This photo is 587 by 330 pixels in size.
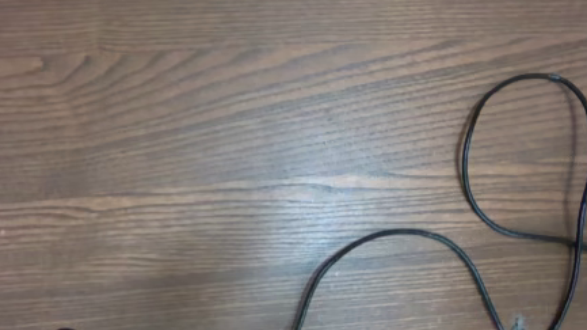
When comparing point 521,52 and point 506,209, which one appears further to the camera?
point 521,52

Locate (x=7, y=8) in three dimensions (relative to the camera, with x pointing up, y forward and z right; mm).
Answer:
(133, 389, -245)

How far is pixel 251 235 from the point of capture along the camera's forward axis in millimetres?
368

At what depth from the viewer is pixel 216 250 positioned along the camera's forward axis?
0.363 meters

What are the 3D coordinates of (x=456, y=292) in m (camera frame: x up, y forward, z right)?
(-0.111, 0.373, 0.142)

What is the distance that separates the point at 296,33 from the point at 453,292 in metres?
0.269

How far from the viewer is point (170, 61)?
39.2cm

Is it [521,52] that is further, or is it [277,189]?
[521,52]

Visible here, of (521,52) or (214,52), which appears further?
(521,52)

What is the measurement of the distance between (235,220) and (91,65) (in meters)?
0.181

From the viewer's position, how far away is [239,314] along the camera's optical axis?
35.5 centimetres

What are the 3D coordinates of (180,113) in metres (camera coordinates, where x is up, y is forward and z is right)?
(0.044, 0.384, -0.096)

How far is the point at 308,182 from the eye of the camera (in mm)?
381

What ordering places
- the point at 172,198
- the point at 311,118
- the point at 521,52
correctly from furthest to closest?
the point at 521,52
the point at 311,118
the point at 172,198

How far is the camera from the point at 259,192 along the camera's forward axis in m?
0.376

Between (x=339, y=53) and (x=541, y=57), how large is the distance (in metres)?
0.197

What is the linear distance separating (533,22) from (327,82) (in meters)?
0.215

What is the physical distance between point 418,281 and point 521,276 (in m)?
0.096

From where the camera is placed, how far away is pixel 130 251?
357 millimetres

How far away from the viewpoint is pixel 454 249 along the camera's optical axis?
38.0 centimetres

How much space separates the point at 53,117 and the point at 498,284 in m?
0.408

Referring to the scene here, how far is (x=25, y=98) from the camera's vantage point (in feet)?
1.230

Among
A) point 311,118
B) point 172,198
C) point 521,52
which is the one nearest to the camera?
point 172,198
